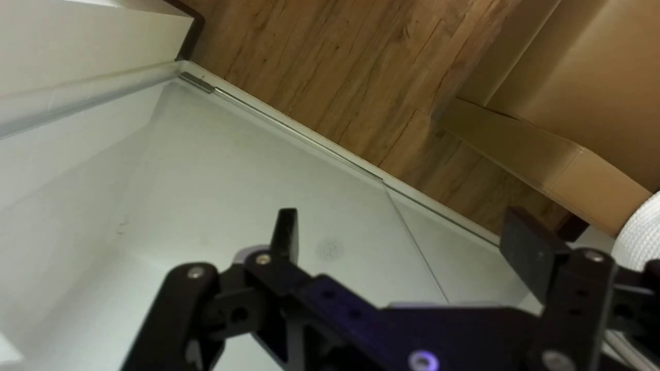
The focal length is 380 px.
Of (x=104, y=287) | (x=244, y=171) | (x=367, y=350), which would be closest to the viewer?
(x=367, y=350)

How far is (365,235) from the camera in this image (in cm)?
81.3

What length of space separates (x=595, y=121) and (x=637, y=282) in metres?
0.840

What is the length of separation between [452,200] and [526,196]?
0.263m

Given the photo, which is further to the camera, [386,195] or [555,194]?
[386,195]

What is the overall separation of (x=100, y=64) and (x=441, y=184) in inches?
41.30

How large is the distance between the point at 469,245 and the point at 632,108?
0.529 m

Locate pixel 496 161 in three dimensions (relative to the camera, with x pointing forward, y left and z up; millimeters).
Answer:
(841, -366, 55)

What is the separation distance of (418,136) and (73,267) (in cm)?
104.1

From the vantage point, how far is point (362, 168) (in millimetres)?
1251

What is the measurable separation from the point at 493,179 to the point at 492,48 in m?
0.475

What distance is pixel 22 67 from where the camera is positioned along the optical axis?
1.352ft

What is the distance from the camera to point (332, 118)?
1.195 m

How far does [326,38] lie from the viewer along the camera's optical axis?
1.098 metres

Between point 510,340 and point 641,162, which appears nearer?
point 510,340

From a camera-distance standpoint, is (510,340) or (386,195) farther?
(386,195)

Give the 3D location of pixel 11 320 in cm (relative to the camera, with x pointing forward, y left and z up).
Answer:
(31.7, 26.8, -11.3)

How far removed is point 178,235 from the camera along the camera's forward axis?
0.512m

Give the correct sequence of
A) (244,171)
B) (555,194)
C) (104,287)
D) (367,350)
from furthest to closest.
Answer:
(244,171)
(555,194)
(104,287)
(367,350)

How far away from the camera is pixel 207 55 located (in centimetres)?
111.7

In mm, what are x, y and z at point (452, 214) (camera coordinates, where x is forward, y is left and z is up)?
(1317, -420, -99)

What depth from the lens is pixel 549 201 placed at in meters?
1.346

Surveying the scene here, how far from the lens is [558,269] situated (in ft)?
0.380
